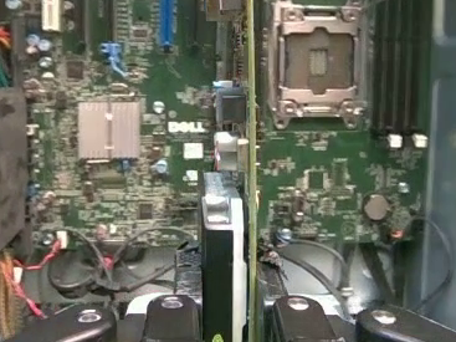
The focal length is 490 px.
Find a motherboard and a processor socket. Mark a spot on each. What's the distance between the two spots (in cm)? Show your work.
Motherboard: at (133, 82), depth: about 36.4 cm
Processor socket: at (316, 47), depth: about 37.2 cm
Difference across the image: about 14.0 cm
Depth difference = 37.2 - 36.4 = 0.8 cm
Straight-line distance = sqrt(difference across the image^2 + depth difference^2) = sqrt(14.0^2 + 0.8^2) = 14.0 cm
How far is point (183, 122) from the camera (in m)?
0.369
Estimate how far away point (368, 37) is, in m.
0.377
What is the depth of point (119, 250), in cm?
36.5
